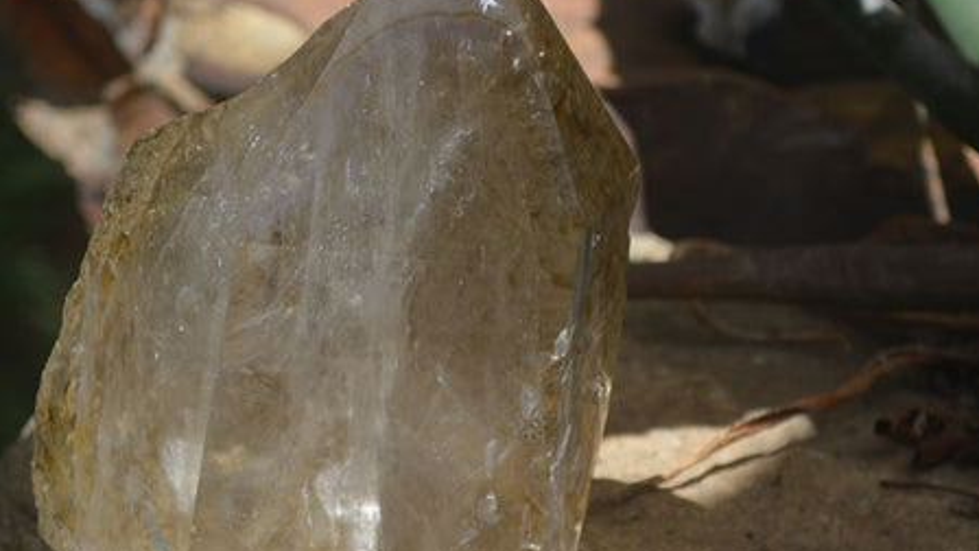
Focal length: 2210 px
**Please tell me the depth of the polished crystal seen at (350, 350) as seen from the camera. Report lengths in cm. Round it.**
37 cm

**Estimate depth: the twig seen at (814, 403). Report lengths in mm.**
466 mm

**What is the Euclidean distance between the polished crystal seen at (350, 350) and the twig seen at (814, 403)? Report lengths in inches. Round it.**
5 in

